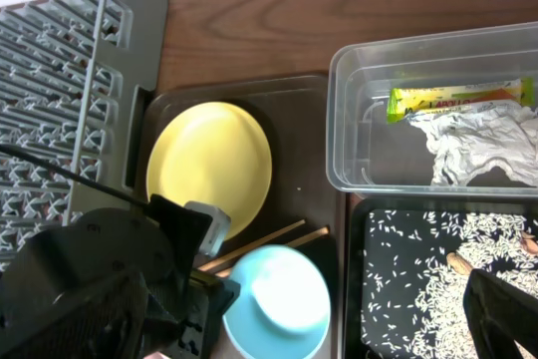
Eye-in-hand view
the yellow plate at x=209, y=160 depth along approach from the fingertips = 33 centimeters
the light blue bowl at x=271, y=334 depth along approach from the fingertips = 19 centimeters
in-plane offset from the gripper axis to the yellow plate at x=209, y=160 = 12 centimeters to the left and 9 centimeters down
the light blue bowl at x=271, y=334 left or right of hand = Left
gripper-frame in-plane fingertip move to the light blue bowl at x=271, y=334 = 3 centimeters to the left and 24 centimeters down
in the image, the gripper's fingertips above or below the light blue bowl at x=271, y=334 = Above
